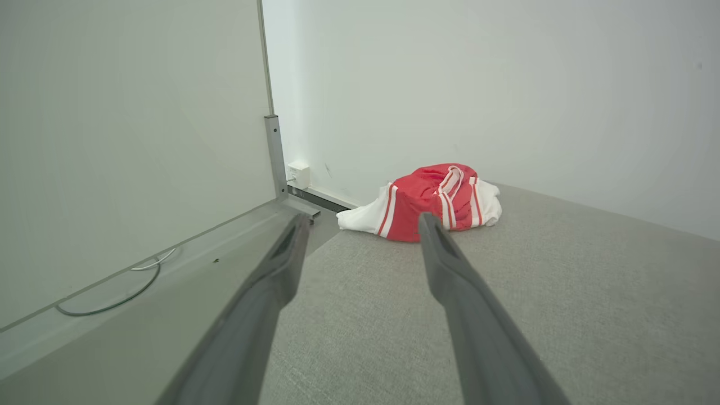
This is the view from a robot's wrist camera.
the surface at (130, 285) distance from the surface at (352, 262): 72 cm
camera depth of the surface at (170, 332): 59 cm
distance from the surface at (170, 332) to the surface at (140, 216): 30 cm
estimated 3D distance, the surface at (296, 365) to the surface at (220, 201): 72 cm
